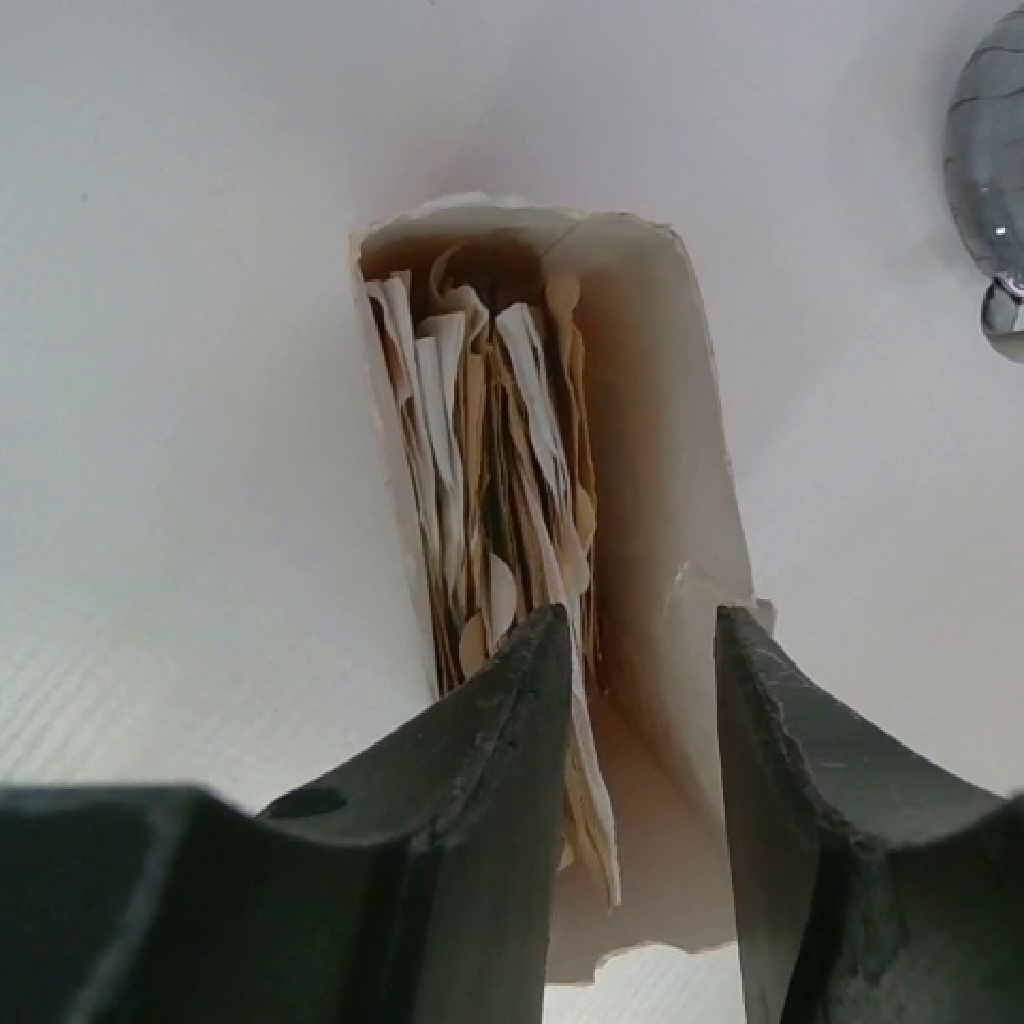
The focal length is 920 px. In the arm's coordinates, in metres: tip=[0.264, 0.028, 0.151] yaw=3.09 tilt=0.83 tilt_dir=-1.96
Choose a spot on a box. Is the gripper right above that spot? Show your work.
Box: pixel (675, 570)
Spot straight below the gripper: (588, 590)
Gap right in the image ≈ 0.018 m
Gap up in the image ≈ 0.003 m
Image right, in the arm's axes = (cos(yaw), sin(yaw)) = (cos(3.09), sin(3.09)) = (-0.999, 0.052)
Image up, in the arm's axes = (-sin(yaw), cos(yaw)) = (-0.052, -0.999)
Move = gap right · image right + gap up · image up = 0.018 · (-0.999, 0.052) + 0.003 · (-0.052, -0.999) = (-0.018, -0.002) m
New position = tip + move = (0.264, 0.028) + (-0.018, -0.002) = (0.246, 0.026) m
Distance to move = √((-0.018)² + (-0.002)²) = 0.018 m
Lined up (within 0.02 m)? 0.018 < 0.02, so yes
